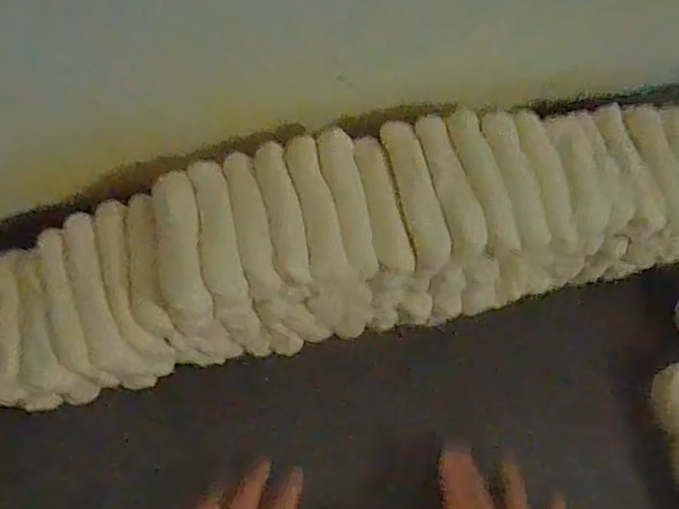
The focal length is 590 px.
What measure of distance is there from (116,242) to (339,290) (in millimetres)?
179

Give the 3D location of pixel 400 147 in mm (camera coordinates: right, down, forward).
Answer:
(48, -85, 468)

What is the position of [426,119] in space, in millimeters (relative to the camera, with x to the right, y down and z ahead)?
(70, -109, 477)

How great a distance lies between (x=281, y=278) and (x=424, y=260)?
0.107 meters

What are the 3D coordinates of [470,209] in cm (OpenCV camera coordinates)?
(9.6, -3.3, 43.7)

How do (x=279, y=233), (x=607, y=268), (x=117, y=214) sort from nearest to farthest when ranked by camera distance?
(x=279, y=233), (x=117, y=214), (x=607, y=268)

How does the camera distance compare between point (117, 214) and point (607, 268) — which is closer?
point (117, 214)

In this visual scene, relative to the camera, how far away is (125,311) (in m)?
0.442

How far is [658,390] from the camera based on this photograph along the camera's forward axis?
21.82 inches

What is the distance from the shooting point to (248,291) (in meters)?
0.429

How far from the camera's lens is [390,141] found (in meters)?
0.472

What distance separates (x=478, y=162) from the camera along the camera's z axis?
45.5 cm

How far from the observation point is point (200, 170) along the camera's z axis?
1.511 feet

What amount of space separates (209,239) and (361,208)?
11.4 cm

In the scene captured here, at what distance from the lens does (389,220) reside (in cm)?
44.0

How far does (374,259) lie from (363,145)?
99 mm

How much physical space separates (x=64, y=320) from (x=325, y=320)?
20.7 cm

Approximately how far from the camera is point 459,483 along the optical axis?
47.7 cm

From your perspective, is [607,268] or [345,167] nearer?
[345,167]

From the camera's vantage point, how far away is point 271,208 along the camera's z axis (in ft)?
1.429

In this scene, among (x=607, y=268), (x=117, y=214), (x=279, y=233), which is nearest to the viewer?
(x=279, y=233)

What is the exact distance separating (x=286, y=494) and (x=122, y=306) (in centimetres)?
19.5

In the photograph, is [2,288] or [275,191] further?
[2,288]
